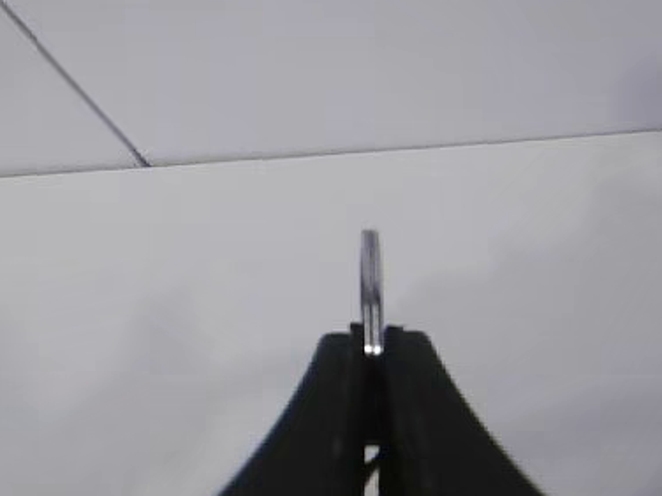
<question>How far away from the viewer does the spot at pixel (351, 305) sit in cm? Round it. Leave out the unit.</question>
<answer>44</answer>
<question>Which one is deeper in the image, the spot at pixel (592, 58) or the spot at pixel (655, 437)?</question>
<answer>spot at pixel (592, 58)</answer>
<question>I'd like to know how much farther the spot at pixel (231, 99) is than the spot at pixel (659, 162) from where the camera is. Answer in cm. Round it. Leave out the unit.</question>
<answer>11</answer>
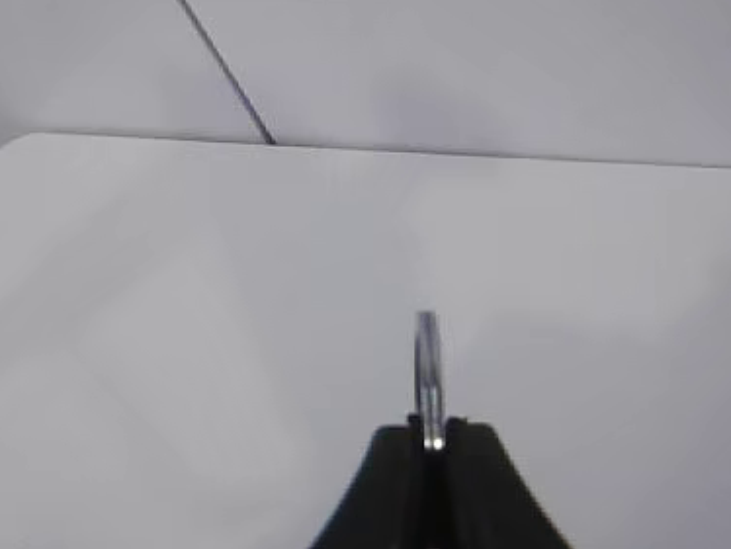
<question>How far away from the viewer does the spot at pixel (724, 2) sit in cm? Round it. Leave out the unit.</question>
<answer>36</answer>
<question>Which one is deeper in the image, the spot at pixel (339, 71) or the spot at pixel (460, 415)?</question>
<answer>spot at pixel (339, 71)</answer>
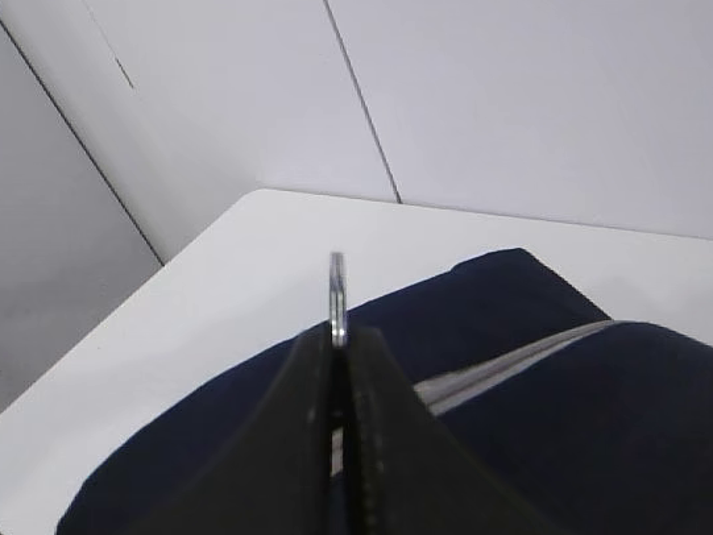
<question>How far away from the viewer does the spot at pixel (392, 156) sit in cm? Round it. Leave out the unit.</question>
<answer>69</answer>
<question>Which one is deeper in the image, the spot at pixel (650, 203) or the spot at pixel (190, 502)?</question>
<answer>spot at pixel (650, 203)</answer>
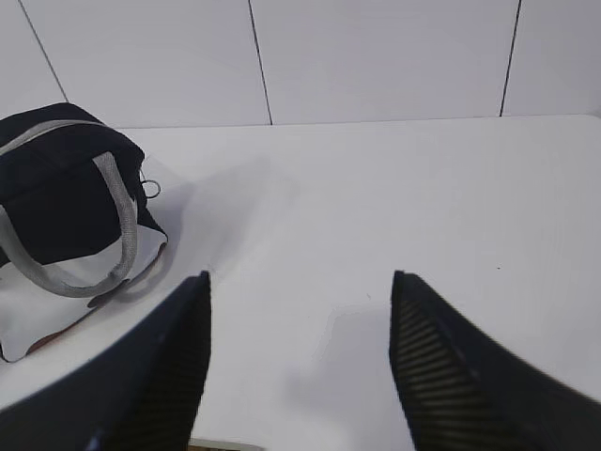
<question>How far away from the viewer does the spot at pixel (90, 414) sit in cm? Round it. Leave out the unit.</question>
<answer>6</answer>
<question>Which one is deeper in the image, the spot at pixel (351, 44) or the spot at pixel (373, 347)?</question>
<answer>spot at pixel (351, 44)</answer>
